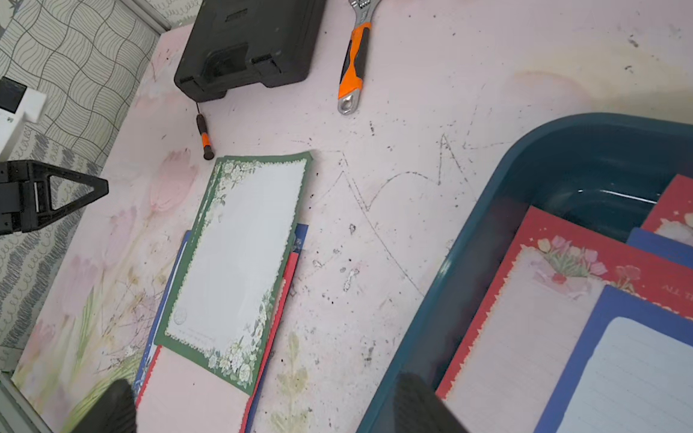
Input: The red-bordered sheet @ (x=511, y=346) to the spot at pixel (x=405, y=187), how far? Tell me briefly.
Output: It comes to 153 millimetres.
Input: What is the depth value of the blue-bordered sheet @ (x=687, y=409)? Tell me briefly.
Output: About 284 millimetres.
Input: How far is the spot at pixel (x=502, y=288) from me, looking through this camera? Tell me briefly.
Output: Its depth is about 341 millimetres.
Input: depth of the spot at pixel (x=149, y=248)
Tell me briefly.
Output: 569 millimetres from the camera.
